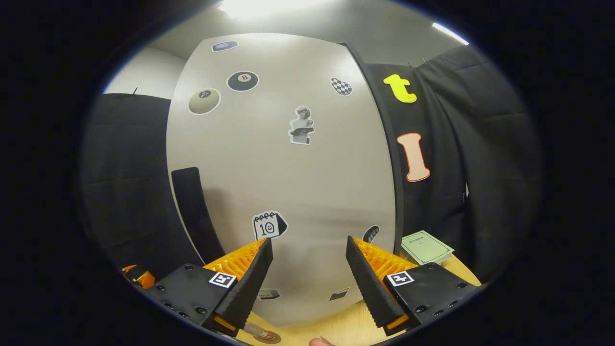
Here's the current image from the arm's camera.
**I want the one farther from the camera, the point at [374, 160] or the green booklet at [425, 246].**
the green booklet at [425, 246]

**Give the 3D distance separating the green booklet at [425, 246] and the point at [438, 167].**
0.556 m

**How far from the camera would you say the point at [376, 92] is?**
0.260 m

**Is the point at [402, 245] located more distant from the camera compared to the point at [414, 228]?**
nope

